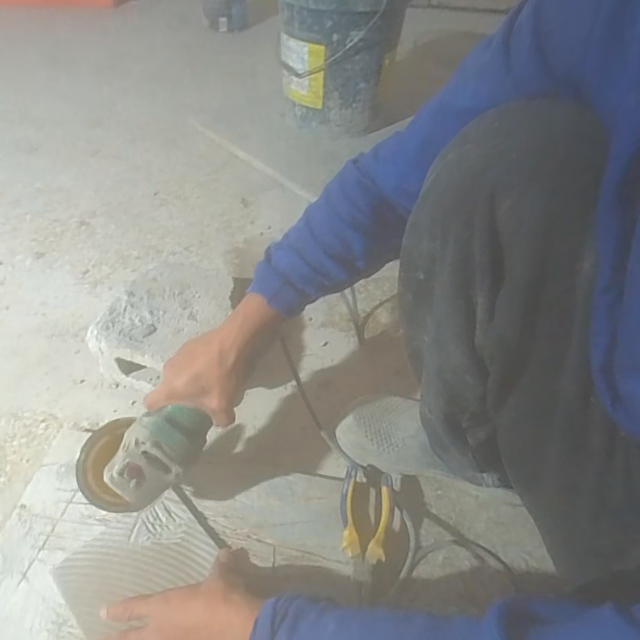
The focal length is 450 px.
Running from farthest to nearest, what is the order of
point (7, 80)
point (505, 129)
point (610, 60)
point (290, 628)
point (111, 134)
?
point (7, 80), point (111, 134), point (290, 628), point (505, 129), point (610, 60)

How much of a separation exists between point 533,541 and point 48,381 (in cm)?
70.1

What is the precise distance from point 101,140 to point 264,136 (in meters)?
0.41

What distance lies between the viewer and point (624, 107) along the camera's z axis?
22.6 cm

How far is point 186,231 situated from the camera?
92.0cm

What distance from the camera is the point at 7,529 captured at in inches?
19.12

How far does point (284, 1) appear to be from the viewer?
1.03 meters

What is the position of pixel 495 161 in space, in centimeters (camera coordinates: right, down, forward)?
(9.8, -8.9, 26.7)

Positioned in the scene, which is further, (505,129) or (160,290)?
(160,290)

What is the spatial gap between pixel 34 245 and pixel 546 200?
922 mm

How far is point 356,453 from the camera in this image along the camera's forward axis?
0.59 metres

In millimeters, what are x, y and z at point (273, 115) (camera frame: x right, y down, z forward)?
(-131, -557, 1268)

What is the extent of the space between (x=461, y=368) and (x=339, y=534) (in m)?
0.29

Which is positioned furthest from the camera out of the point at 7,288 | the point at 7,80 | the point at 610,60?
the point at 7,80

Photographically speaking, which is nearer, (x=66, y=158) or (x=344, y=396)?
(x=344, y=396)

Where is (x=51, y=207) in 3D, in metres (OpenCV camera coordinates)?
(-0.579, -0.241, 0.957)

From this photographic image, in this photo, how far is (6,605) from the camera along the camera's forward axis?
17.18 inches

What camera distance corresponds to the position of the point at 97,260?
0.85 meters

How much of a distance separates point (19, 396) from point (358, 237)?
547 mm

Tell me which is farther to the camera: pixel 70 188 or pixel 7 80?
pixel 7 80

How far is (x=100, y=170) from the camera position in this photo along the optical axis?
1.06 meters

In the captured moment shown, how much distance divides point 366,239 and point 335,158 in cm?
82.6

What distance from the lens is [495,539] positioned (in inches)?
21.91
